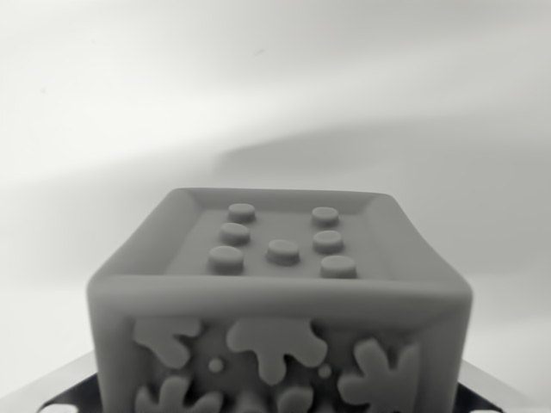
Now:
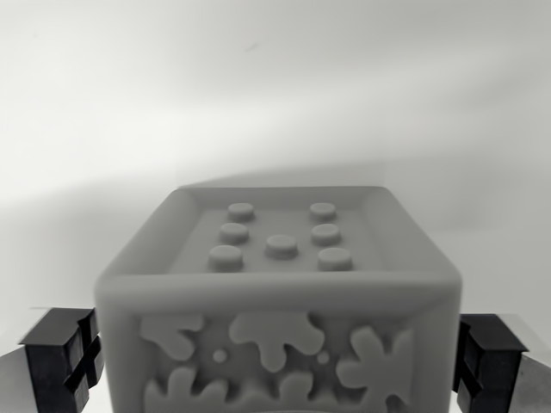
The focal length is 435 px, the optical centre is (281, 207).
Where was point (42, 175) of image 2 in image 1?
[96, 151]
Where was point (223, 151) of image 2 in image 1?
[236, 132]
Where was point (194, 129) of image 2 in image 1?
[214, 115]
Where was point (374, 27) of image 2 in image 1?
[351, 36]
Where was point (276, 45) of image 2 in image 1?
[277, 50]
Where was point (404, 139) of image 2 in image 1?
[376, 122]
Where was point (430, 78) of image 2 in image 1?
[395, 75]
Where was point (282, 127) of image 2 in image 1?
[282, 113]
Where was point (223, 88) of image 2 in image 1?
[237, 83]
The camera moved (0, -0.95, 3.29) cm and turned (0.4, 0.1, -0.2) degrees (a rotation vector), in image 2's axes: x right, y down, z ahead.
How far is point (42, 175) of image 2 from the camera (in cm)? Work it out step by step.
Same point in image 1: (96, 151)
Lens distortion: small
With the camera's turn undone = (96, 151) rotated by (-0.4, -0.1, 0.2) degrees = (95, 153)
Shift in x = 95 - 42 = 53 px
Pixels from centre = 95 - 281 = -186 px
Depth = (focal length × move right - pixels from centre × move ahead) / shift = (435 × 0 - (-186) × 3.29) / 53 = (0 - (-611.94)) / 53 = 611.94 / 53 = 11.5 cm
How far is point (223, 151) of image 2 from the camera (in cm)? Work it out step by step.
Same point in image 1: (236, 132)
Lens distortion: small
With the camera's turn undone = (236, 132) rotated by (-0.4, -0.1, 0.2) degrees = (236, 135)
Shift in y = 135 - 151 = -16 px
Pixels from centre = 135 - 207 = -72 px
Depth = (focal length × move down - pixels from centre × move ahead) / shift = (435 × (-0.95) - (-72) × 3.29) / (-16) = (-413.25 - (-236.88)) / (-16) = -176.37 / (-16) = 11.0 cm
